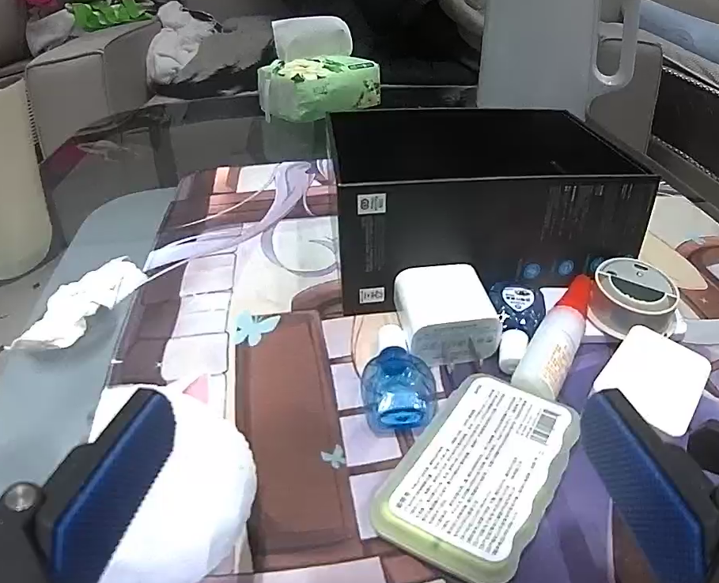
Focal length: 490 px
Point <111, 126> is at a depth of 573 millimetres.
Point <102, 196> is at a depth of 389 millimetres.
Point <51, 47> is at a depth of 1015 millimetres.
Point <541, 285> is at a depth of 262 millimetres.
Point <423, 69> is at a depth of 982 millimetres.
Point <712, 377> is at a depth of 203 millimetres.
Relative to the camera, point <698, 323> sits at a depth of 237 millimetres.
Taking depth into account, point <102, 196> and point <423, 69> are 809 millimetres apart.
